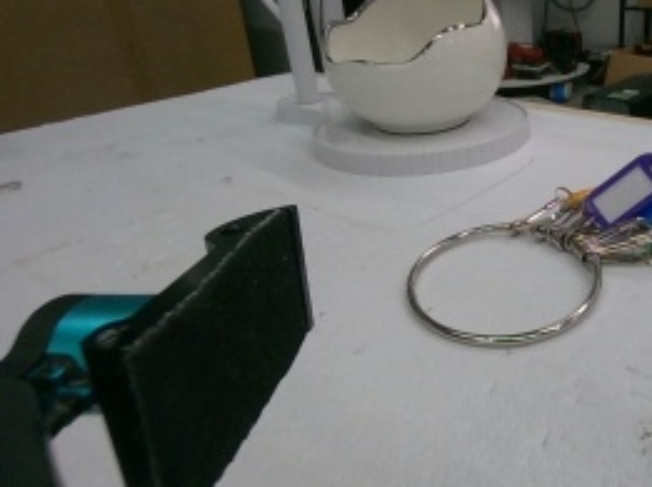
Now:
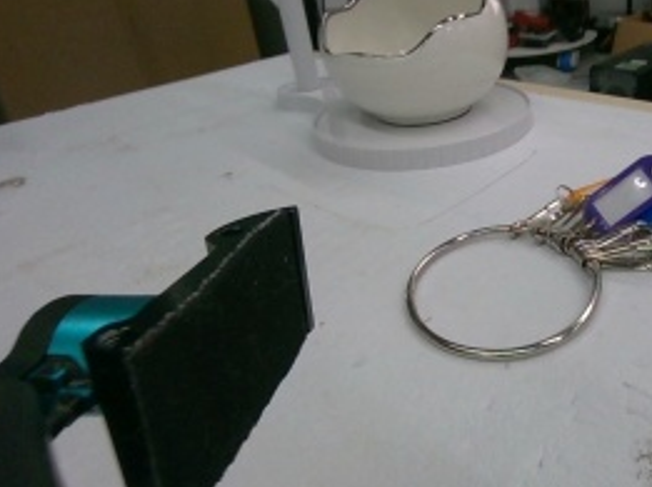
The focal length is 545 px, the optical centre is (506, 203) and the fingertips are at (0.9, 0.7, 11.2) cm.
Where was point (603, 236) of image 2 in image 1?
[603, 232]
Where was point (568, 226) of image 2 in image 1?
[567, 223]
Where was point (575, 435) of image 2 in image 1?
[579, 416]
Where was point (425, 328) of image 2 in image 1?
[426, 317]
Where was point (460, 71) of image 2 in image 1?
[460, 80]
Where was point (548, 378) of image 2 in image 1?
[550, 363]
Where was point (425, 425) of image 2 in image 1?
[428, 407]
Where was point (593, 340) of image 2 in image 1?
[594, 328]
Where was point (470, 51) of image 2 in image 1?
[470, 61]
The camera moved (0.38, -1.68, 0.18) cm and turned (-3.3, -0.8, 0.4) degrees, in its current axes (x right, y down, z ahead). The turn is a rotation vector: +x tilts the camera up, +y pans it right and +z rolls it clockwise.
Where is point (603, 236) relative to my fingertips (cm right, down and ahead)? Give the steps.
Same point in image 1: (603, 232)
Lens distortion: small
With the camera's turn undone = (603, 232) rotated by (3.3, 0.8, -0.4) degrees = (611, 200)
Shift in y = 200 - 236 = -36 px
Pixels from centre = 200 - 203 = -3 px
Depth = (focal length · move down - pixels from centre · move ahead) / shift = (545 · (-1.68) - (-3) · 0.18) / (-36) = (-915.6 - (-0.54)) / (-36) = -915.06 / (-36) = 25.4 cm
Right of the camera = (x - centre x) · depth / focal length = (603 - 506) · 25.4 / 545 = 4.5 cm
Down from the camera = (y - centre y) · depth / focal length = (236 - 203) · 25.4 / 545 = 1.5 cm
Offset = (right, down, depth) - fingertips = (4.5, 1.5, 25.4) - (0.9, 0.7, 11.2) = (3.6, 0.8, 14.2) cm
If I closed now, would that point be between the fingertips? no
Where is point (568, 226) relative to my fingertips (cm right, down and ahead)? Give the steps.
Same point in image 1: (567, 223)
Lens distortion: small
With the camera's turn undone = (567, 223) rotated by (3.3, 0.8, -0.4) degrees = (575, 191)
Shift in y = 191 - 226 = -35 px
Pixels from centre = 191 - 203 = -12 px
Depth = (focal length · move down - pixels from centre · move ahead) / shift = (545 · (-1.68) - (-12) · 0.18) / (-35) = (-915.6 - (-2.16)) / (-35) = -913.44 / (-35) = 26.1 cm
Right of the camera = (x - centre x) · depth / focal length = (568 - 506) · 26.1 / 545 = 3.0 cm
Down from the camera = (y - centre y) · depth / focal length = (226 - 203) · 26.1 / 545 = 1.1 cm
Offset = (right, down, depth) - fingertips = (3.0, 1.1, 26.1) - (0.9, 0.7, 11.2) = (2.1, 0.4, 14.9) cm
If I closed now, would that point be between the fingertips? no
